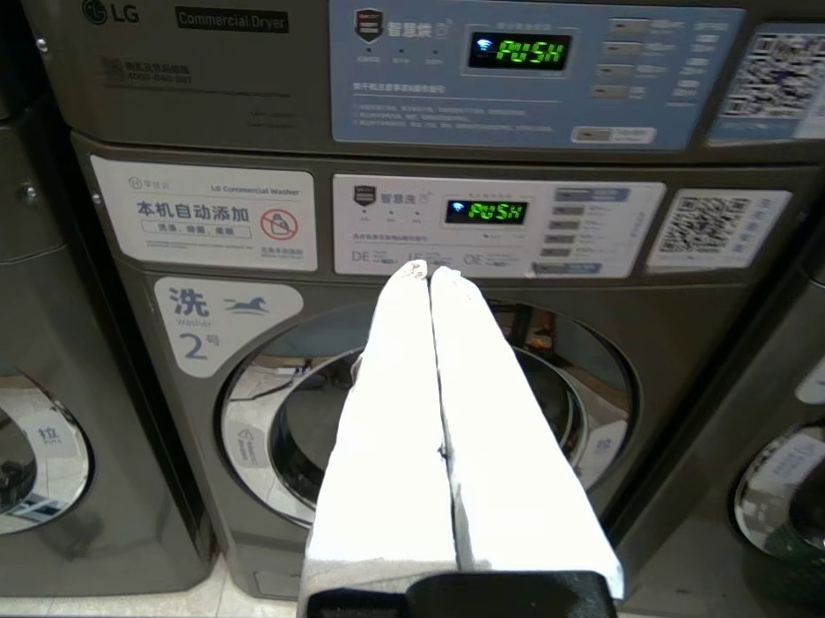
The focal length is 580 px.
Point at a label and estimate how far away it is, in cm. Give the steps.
Location: (209, 217)
Edges: (106, 207), (314, 223)
Size in the image = √((314 − 106)² + (223 − 207)²) = 209 px
True size ≈ 18.8 cm
Distance = focal length × true size / size in the image = 580 × 18.8 / 209 = 52.2 cm
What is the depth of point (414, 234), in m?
0.52
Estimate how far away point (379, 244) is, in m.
0.53
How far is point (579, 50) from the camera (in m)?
0.41
